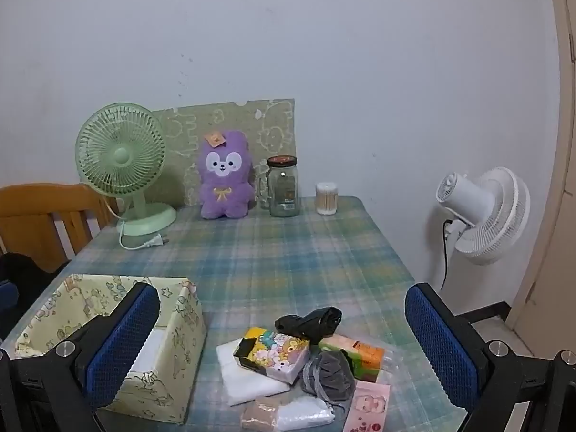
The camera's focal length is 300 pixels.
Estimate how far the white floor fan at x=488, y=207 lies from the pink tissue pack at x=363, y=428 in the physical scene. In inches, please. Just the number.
26.8
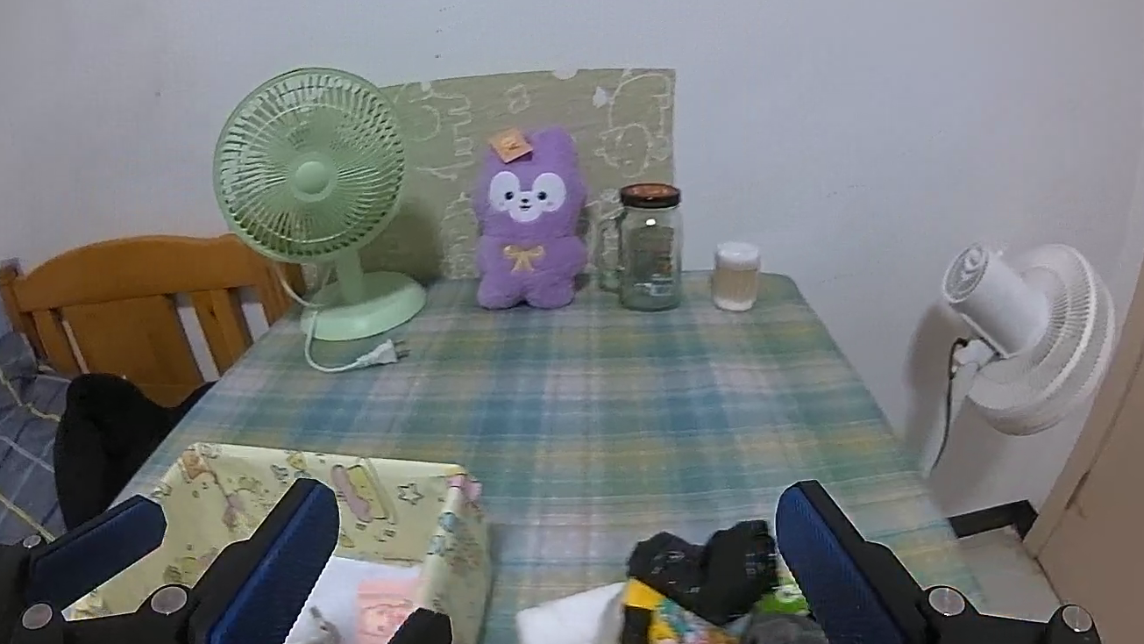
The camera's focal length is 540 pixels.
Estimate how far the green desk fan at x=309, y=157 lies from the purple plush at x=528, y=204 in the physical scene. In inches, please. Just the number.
10.2
